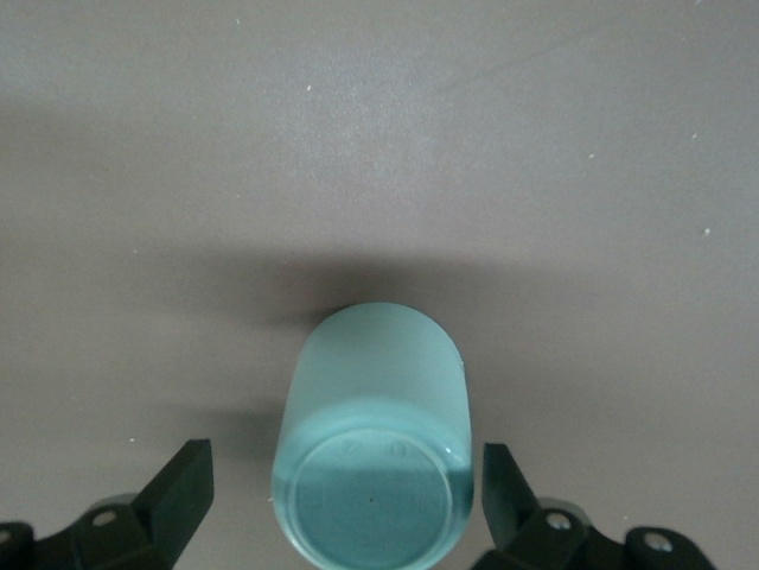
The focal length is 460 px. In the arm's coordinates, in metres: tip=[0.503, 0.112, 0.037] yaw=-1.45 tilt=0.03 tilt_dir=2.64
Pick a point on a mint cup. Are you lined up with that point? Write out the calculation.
Mint cup: at (374, 447)
Spot straight below the gripper: (352, 454)
Gap right in the picture ≈ 0.010 m
Gap up in the picture ≈ 0.024 m
Picture right, in the arm's axes = (cos(yaw), sin(yaw)) = (cos(-1.45), sin(-1.45)) = (0.121, -0.993)
Picture up, in the arm's axes = (-sin(yaw), cos(yaw)) = (0.993, 0.121)
Move = gap right * picture right + gap up * picture up = 0.010 * (0.121, -0.993) + 0.024 * (0.993, 0.121) = (0.025, -0.007) m
Goal = tip + move = (0.503, 0.112) + (0.025, -0.007) = (0.528, 0.105) m
Distance to move = sqrt(0.025^2 + (-0.007)^2) = 0.026 m
Lined up (within 0.02 m)? 0.026 >= 0.02, so no
